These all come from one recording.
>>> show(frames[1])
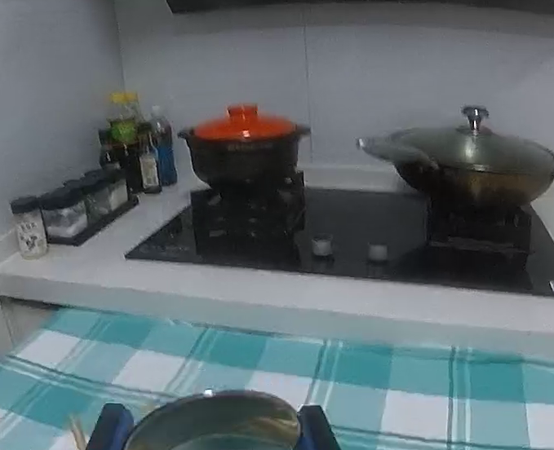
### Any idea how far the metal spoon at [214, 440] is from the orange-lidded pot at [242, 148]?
Straight line: 31.1 in.

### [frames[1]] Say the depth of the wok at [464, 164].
The camera is 28.2 in from the wok at [464, 164].

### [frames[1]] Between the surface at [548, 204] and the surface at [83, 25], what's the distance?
The distance is about 44.9 in.

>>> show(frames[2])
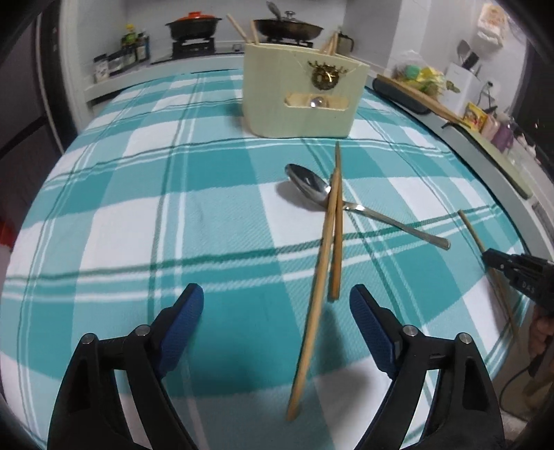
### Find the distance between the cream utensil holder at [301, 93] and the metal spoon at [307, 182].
Around 5.2 in, point to point.

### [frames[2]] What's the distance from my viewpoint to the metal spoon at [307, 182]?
It's 7.2 in away.

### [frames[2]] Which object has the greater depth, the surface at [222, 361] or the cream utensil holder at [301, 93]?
That would be the cream utensil holder at [301, 93].

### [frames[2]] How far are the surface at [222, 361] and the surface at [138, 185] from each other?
About 7.4 in apart.

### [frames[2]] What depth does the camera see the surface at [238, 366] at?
Depth: 4.2 in.

